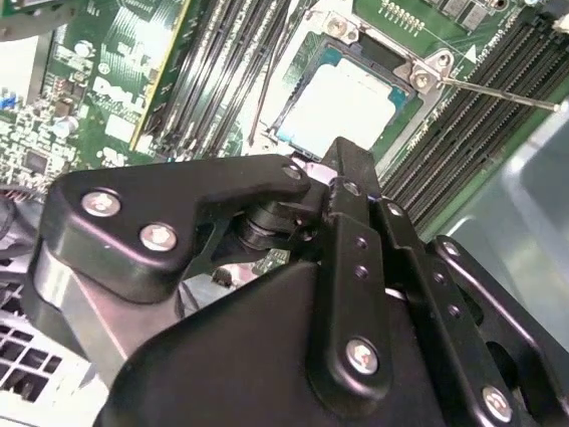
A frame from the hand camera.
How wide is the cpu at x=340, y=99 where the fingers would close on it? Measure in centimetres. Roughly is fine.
4 centimetres
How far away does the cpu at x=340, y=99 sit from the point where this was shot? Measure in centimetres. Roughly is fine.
19 centimetres
